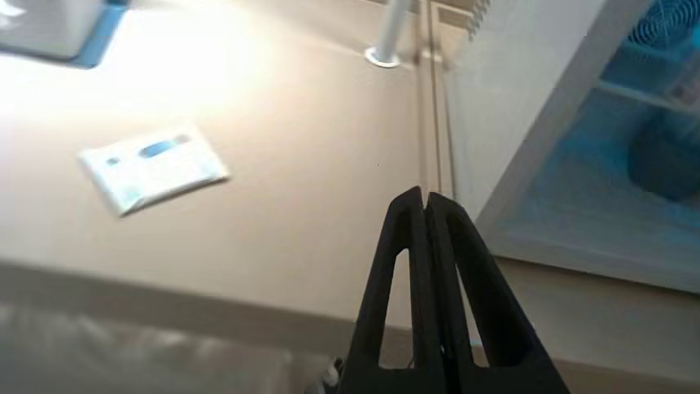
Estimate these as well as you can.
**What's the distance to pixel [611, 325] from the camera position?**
About 59cm

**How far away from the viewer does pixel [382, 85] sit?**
About 82cm

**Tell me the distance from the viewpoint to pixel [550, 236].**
About 59cm

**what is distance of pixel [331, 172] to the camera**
About 66cm

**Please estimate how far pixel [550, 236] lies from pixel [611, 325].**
About 13cm

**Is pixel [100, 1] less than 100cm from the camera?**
Yes

